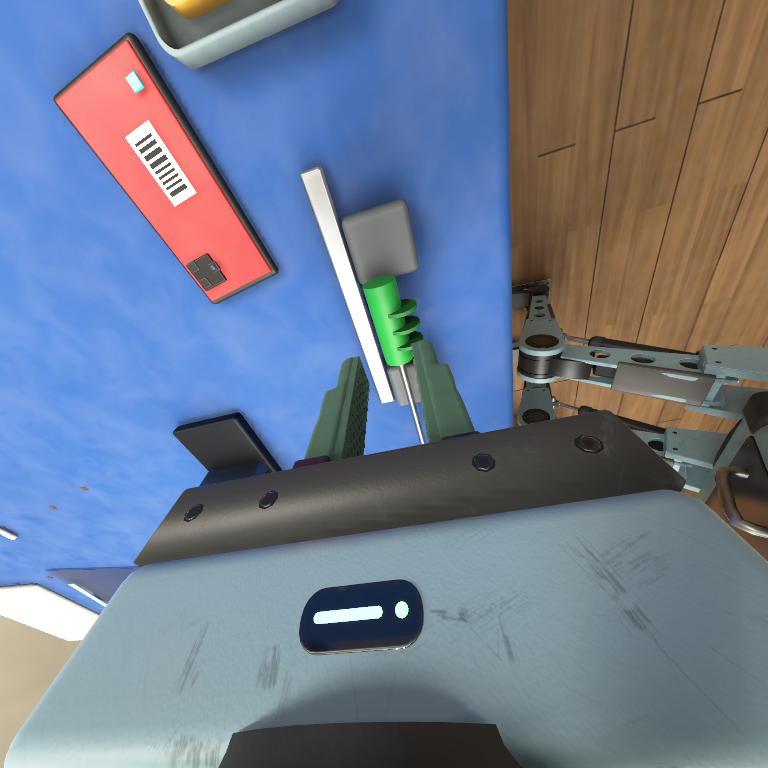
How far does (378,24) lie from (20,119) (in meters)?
0.252

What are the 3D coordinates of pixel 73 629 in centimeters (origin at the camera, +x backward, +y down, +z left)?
(-73.5, 66.6, 84.3)

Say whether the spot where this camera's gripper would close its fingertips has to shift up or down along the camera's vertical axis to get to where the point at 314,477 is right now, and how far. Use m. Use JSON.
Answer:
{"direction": "down", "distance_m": 0.034}

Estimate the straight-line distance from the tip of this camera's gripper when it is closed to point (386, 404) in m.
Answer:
0.176

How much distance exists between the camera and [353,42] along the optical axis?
0.168 meters

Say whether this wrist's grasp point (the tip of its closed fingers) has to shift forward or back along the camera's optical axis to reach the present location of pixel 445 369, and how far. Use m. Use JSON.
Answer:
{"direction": "back", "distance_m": 0.039}

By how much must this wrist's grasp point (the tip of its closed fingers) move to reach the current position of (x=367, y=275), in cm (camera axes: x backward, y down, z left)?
(-6.3, -7.5, 1.6)

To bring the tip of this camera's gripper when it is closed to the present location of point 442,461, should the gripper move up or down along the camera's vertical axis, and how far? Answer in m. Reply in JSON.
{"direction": "down", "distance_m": 0.028}

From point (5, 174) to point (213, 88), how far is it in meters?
0.178

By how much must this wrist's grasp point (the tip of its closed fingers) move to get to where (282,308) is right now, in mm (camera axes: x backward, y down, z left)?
(-108, -62, 101)

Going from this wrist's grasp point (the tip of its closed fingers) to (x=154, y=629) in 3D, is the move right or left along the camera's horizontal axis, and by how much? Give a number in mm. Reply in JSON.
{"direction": "left", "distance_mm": 43}

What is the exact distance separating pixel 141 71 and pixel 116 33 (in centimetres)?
2.5

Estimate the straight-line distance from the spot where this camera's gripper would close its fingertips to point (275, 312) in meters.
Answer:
0.165

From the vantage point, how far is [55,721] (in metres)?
0.040

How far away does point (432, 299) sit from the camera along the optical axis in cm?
25.6

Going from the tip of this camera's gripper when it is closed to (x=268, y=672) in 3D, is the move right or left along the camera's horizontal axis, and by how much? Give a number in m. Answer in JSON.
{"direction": "left", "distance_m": 0.019}

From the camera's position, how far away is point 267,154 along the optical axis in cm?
19.8

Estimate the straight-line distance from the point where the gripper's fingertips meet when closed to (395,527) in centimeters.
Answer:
10.7

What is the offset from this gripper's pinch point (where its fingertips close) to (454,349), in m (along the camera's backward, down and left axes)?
(-0.132, -0.025, -0.071)

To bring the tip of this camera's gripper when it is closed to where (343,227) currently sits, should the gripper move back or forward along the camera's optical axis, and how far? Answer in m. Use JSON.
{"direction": "forward", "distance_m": 0.046}
